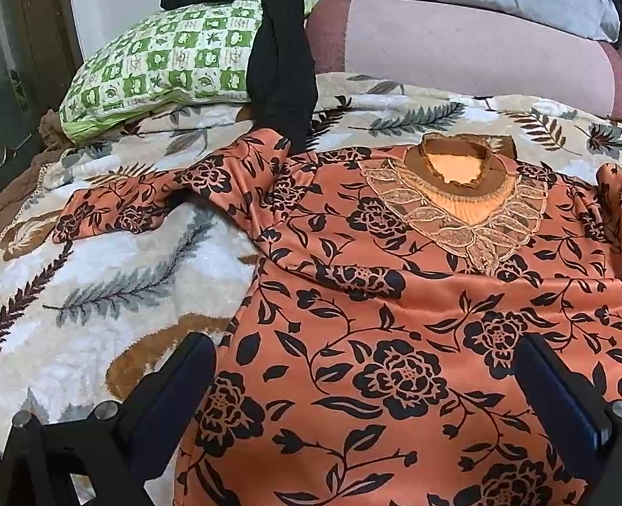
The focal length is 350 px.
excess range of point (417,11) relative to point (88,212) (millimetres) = 155
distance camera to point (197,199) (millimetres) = 394
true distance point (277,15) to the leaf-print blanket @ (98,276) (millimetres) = 525
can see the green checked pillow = Yes
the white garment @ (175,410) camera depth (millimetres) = No white garment in view
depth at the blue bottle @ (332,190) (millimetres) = Can't see any blue bottle
